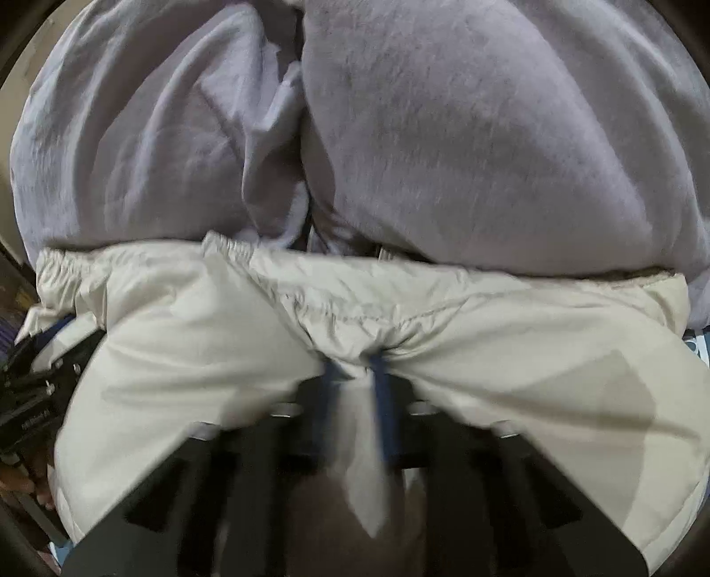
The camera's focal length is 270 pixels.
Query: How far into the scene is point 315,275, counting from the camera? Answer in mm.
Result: That's 134 millimetres.
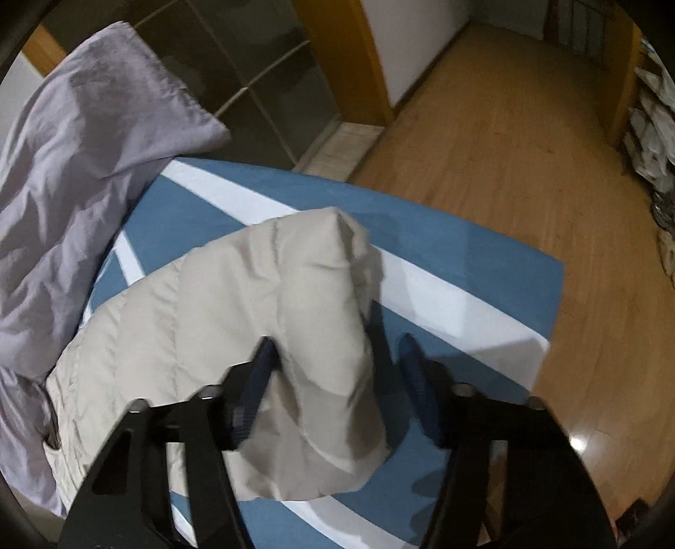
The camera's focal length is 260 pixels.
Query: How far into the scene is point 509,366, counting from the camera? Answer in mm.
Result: That's 89 millimetres.
